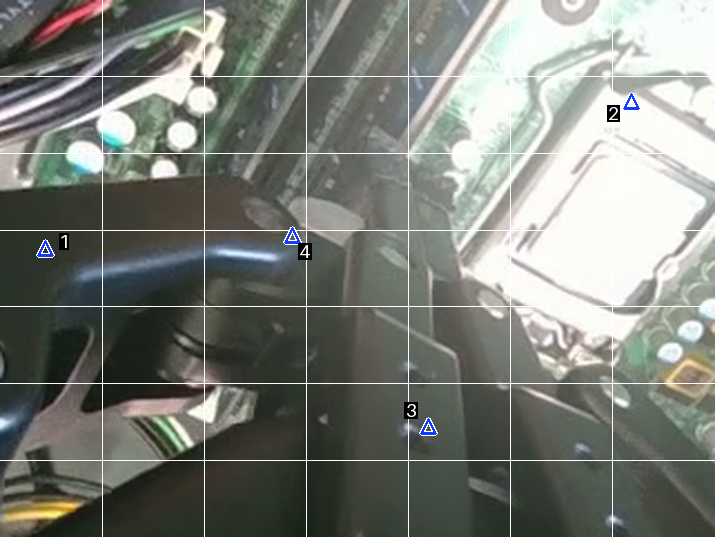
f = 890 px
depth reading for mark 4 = 4.5 in.
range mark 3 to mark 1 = 1.6 in.
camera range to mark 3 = 3.4 in.
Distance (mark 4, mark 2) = 4.0 in.
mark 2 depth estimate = 7.3 in.
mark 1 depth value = 3.4 in.
